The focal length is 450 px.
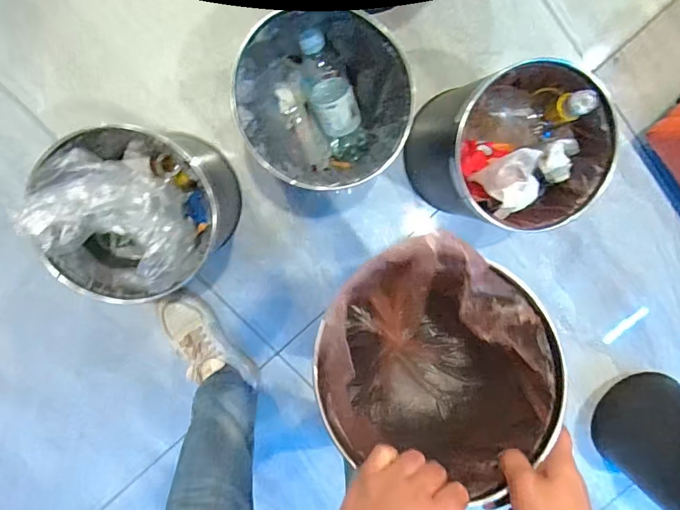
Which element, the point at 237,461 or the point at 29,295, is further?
the point at 29,295

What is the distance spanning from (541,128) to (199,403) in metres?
0.675

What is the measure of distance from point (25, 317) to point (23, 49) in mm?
460

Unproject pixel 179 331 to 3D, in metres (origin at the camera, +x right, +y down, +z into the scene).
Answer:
(-0.290, 0.138, 0.819)

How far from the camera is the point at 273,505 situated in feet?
3.064

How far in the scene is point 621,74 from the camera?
2.832ft

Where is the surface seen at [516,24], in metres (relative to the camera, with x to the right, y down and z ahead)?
(0.319, -0.418, 0.819)

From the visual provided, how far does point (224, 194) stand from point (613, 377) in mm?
912

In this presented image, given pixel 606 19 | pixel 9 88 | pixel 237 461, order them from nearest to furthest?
pixel 237 461 → pixel 9 88 → pixel 606 19

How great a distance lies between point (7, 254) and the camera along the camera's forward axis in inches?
31.03

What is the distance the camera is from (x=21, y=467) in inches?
35.29

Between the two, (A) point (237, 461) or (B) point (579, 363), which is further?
(B) point (579, 363)

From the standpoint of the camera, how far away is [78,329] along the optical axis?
2.757 ft

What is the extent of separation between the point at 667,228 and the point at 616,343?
261 mm

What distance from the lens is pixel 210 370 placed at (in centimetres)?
79.3

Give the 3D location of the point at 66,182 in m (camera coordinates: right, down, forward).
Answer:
(-0.309, -0.082, 0.511)

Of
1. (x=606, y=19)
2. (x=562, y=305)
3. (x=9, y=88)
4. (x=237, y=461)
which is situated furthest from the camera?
(x=562, y=305)

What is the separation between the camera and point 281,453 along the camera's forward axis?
3.083ft

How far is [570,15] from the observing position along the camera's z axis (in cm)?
81.4

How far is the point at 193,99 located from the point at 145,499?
0.805 meters

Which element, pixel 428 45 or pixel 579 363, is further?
pixel 579 363

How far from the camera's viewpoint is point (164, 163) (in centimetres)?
61.2
